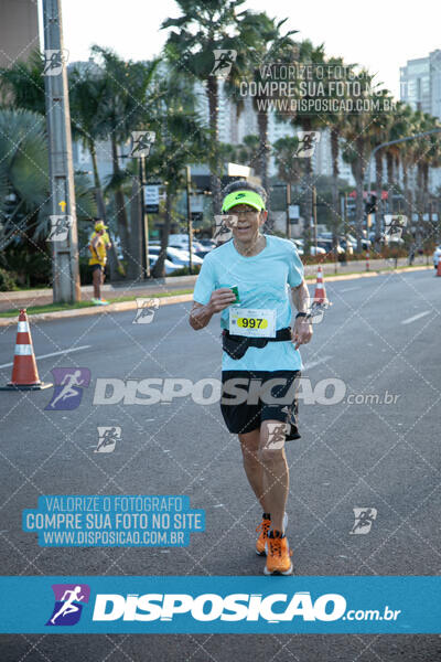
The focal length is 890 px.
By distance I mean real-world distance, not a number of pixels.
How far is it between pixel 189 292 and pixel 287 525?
20.3 meters

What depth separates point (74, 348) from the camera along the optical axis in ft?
43.2

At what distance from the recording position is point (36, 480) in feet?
19.5

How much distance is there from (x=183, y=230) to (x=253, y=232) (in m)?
71.7

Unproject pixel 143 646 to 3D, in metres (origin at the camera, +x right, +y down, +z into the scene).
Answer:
(-0.30, 1.25, 3.52)

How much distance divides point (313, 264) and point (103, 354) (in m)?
37.1

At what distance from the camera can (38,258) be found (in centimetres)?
2825

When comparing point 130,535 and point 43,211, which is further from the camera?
point 43,211

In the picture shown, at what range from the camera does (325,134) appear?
183 ft

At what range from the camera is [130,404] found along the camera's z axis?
8805mm

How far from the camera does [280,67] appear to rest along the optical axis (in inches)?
1585

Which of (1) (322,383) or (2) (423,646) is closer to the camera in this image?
(2) (423,646)

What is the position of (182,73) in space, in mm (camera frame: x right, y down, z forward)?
(-1506, -10193, 35094)

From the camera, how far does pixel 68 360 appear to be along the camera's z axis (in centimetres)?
1184

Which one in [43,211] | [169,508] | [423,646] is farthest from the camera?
[43,211]

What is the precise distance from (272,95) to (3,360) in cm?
3306

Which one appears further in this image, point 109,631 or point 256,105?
point 256,105

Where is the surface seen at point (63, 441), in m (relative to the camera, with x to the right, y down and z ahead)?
(-1.27, 0.89, 7.14)

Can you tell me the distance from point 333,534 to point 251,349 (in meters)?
1.18

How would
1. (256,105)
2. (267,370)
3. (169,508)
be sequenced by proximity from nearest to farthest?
1. (267,370)
2. (169,508)
3. (256,105)

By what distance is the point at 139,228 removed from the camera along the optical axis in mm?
32969

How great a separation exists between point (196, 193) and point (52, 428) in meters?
27.1

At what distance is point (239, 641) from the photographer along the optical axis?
140 inches
